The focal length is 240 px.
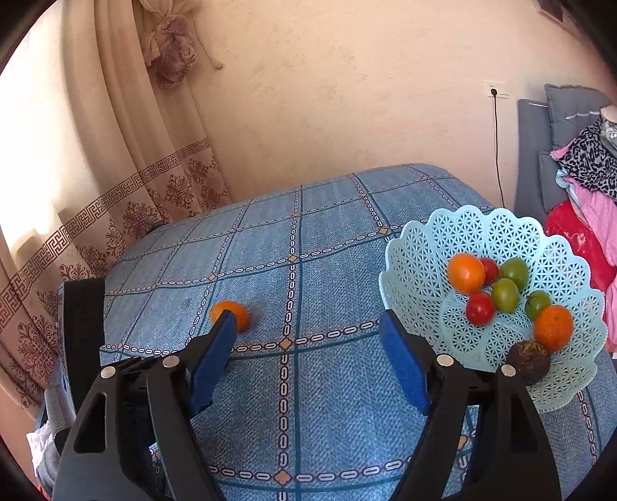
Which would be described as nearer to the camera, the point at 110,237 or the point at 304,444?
the point at 304,444

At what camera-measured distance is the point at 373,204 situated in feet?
1.207

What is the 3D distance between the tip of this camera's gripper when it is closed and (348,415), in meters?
0.094

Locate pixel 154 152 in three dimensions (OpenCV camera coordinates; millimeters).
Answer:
(-534, -357, 662)

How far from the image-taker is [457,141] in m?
0.924

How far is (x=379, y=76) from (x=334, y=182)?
0.745m

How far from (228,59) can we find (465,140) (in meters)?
1.223

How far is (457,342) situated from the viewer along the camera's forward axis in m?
0.155

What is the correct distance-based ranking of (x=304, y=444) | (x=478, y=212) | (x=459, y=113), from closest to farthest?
1. (x=304, y=444)
2. (x=478, y=212)
3. (x=459, y=113)

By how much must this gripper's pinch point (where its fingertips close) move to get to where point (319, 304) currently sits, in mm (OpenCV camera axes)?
(14, 18, 116)

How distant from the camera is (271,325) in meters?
0.240

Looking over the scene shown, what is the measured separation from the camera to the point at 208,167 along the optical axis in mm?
1044

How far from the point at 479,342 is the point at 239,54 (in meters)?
1.241

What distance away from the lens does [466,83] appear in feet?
2.404

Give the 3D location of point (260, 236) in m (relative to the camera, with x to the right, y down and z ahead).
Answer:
(-0.074, -0.027, 0.386)

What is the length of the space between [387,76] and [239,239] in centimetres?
99.1

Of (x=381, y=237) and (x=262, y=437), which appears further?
(x=381, y=237)

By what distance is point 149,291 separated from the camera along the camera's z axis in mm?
344

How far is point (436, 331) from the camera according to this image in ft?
0.550

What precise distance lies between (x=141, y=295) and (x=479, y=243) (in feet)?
1.654

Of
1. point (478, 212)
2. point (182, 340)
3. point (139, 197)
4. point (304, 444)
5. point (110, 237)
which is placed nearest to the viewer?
point (304, 444)

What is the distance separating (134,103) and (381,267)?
0.896 metres

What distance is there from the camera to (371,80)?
82.1cm

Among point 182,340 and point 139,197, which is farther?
point 139,197

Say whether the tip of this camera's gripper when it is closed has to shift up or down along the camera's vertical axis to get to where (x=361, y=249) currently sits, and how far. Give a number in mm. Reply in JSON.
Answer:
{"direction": "up", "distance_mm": 41}

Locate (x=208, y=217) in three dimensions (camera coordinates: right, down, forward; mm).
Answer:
(-239, -86, 544)

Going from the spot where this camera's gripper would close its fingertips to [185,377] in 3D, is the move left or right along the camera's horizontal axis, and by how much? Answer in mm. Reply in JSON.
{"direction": "left", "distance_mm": 44}
